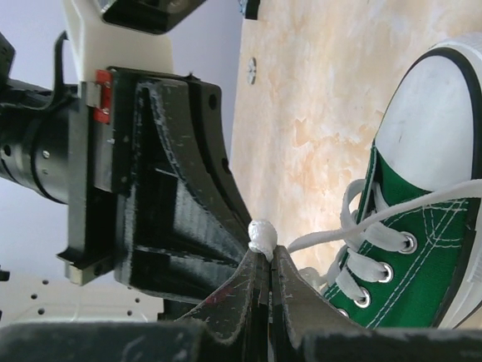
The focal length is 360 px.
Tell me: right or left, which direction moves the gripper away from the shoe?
Left
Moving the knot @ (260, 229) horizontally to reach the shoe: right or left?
Right
